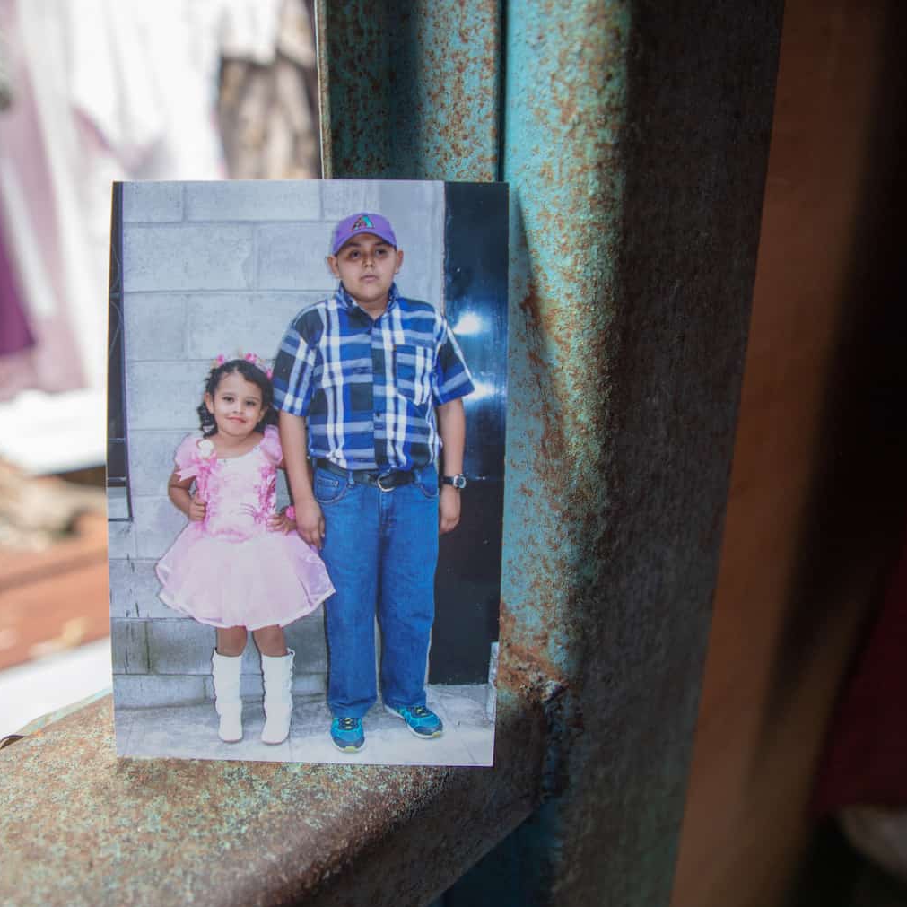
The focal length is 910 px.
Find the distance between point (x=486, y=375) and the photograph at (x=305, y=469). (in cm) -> approximately 5.3cm
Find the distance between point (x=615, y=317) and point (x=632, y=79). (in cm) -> approximately 5.7cm
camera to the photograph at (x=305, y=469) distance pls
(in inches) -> approximately 9.3in
